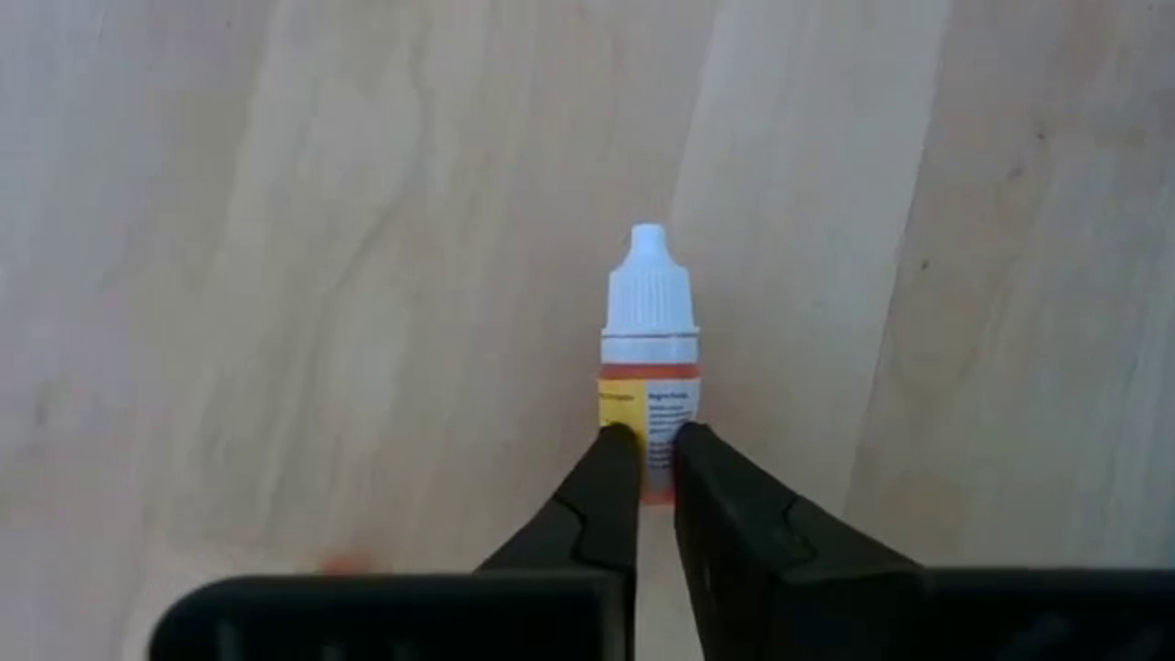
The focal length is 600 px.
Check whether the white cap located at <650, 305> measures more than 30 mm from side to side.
no

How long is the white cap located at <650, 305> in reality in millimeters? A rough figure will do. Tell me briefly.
around 21 mm

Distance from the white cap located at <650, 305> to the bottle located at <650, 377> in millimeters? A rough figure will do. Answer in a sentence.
The distance is about 13 mm.

